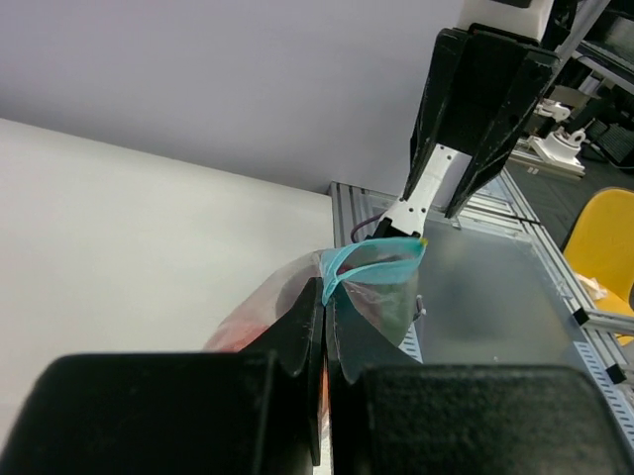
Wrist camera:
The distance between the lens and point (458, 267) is 786 millimetres.
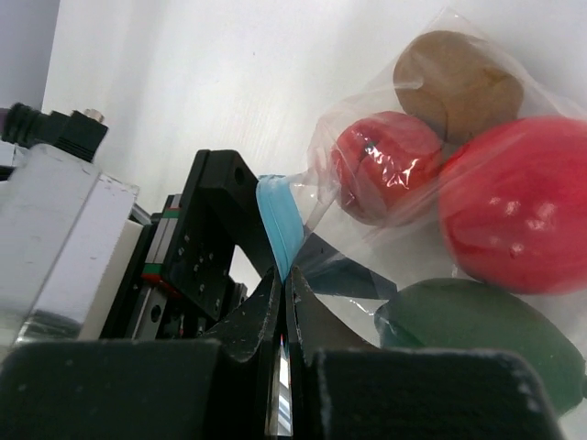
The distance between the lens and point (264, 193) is 140 millimetres.
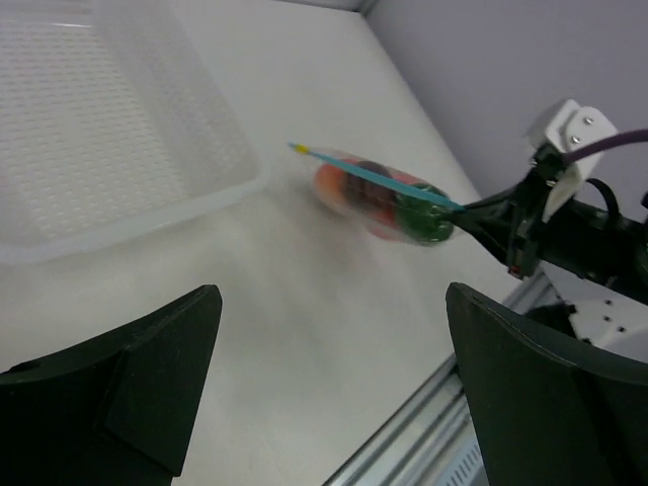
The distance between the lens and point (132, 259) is 396 millimetres.
